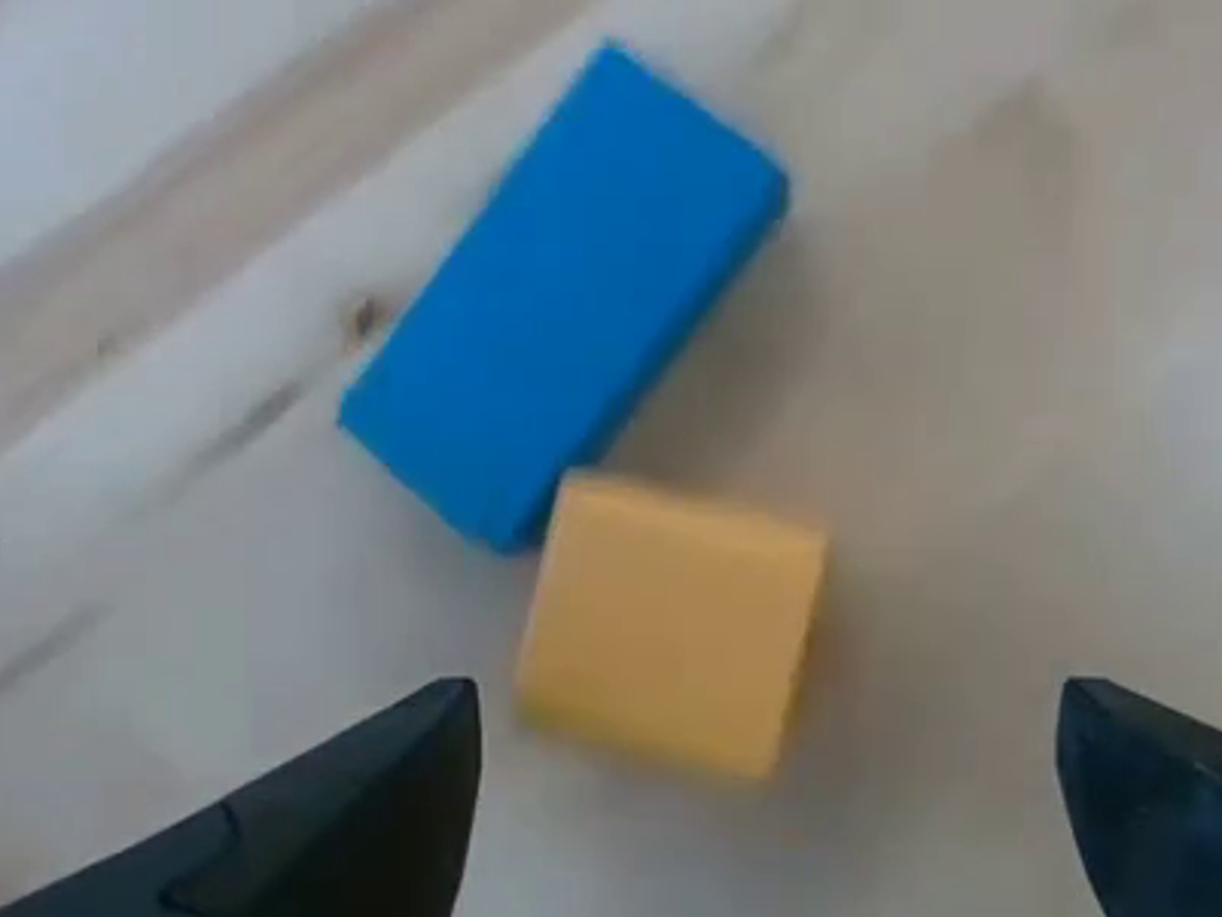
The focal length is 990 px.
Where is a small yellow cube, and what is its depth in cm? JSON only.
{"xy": [668, 623], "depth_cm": 10.9}
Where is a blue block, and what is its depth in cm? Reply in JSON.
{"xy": [568, 290], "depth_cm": 12.0}
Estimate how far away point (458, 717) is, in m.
0.097
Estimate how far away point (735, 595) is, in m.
0.108
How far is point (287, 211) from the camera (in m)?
0.142
